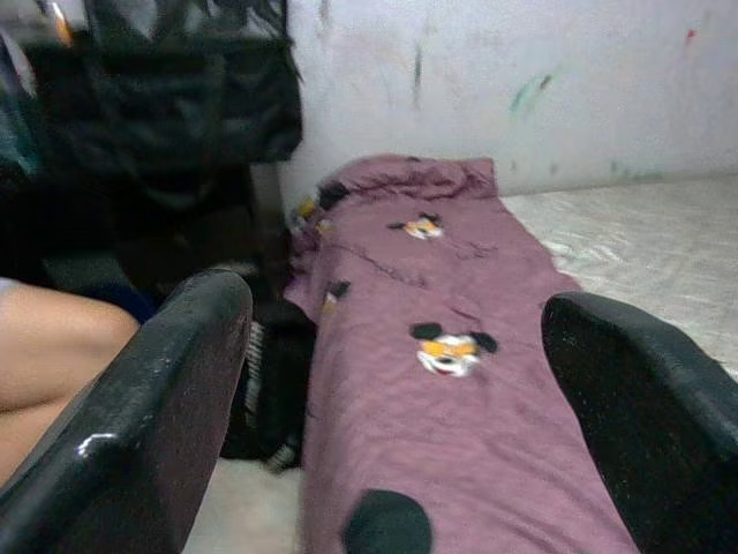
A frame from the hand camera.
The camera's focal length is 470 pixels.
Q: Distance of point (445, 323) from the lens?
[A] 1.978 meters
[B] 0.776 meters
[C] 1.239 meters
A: B
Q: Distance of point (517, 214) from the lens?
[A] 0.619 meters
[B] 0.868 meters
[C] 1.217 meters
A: C
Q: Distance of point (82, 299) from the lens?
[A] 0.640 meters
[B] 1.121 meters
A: A
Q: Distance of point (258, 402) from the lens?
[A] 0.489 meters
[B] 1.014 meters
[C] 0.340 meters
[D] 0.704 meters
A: B
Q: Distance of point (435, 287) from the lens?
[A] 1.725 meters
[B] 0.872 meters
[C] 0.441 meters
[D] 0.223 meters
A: B
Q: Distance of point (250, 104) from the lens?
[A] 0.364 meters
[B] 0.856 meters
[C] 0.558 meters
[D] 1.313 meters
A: B
